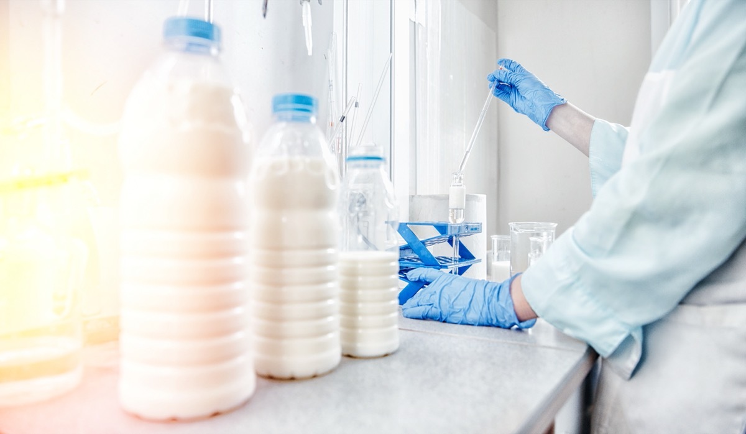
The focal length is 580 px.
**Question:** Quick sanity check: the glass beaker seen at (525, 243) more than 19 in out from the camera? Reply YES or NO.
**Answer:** YES

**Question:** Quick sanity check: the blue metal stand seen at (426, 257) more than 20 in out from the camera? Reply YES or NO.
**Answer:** YES

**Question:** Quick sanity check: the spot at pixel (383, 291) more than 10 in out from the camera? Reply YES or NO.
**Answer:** YES

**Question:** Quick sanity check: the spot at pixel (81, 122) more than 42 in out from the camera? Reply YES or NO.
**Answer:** NO

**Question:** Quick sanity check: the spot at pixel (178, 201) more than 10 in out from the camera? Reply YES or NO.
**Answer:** YES

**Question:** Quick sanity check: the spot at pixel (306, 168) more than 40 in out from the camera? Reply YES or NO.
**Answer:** NO

